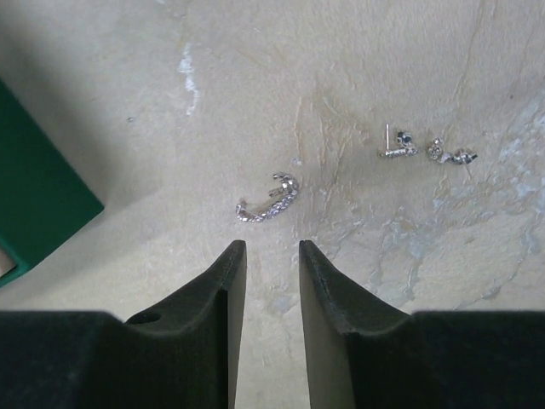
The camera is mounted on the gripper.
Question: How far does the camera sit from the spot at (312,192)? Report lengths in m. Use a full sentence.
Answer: Measured from the camera, the spot at (312,192) is 0.180 m away.

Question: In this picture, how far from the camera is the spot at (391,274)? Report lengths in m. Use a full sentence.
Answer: The spot at (391,274) lies at roughly 0.194 m from the camera.

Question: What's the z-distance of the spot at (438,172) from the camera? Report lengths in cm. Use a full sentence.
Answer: Relative to the camera, the spot at (438,172) sits at a depth of 17.1 cm.

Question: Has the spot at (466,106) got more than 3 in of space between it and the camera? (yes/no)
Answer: yes

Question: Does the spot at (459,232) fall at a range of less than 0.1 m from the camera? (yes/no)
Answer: no

